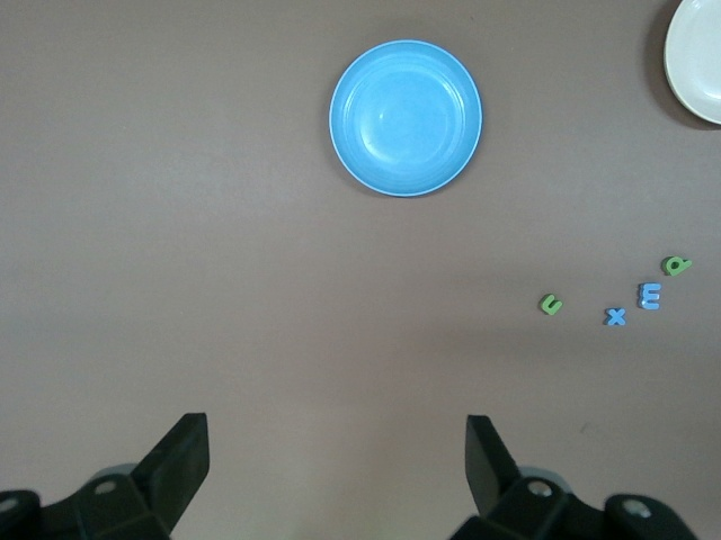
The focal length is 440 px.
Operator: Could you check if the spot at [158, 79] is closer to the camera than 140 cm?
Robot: yes
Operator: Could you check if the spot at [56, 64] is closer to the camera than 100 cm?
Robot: yes
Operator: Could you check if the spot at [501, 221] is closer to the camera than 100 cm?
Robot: yes
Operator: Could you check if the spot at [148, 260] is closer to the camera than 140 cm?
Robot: yes
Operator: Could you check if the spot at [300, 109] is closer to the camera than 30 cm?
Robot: no
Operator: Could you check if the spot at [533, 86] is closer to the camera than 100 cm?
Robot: yes
